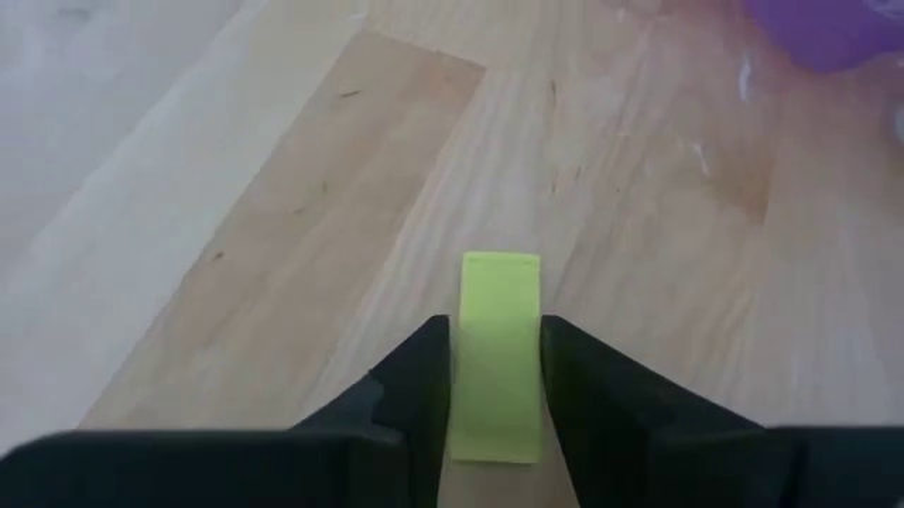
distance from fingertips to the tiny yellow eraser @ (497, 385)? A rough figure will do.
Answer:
1 centimetre.
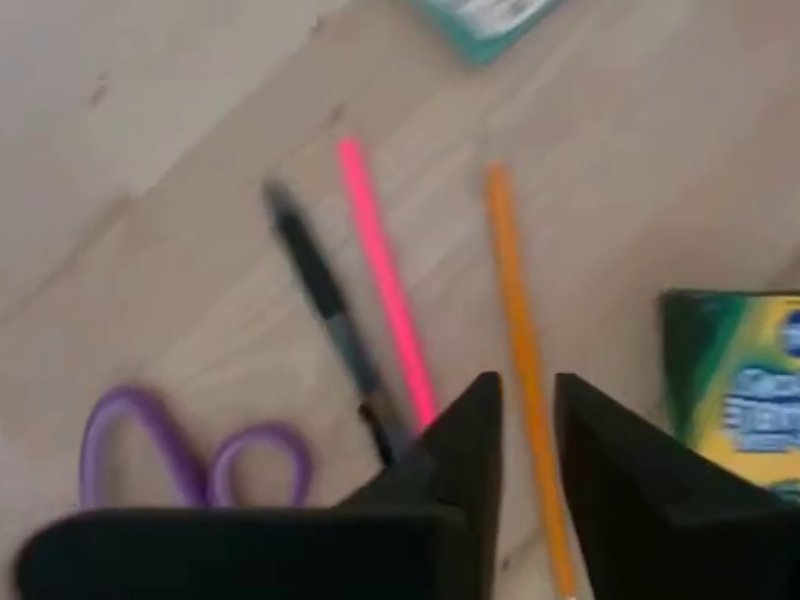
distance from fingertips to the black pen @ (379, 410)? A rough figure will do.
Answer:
10 centimetres.
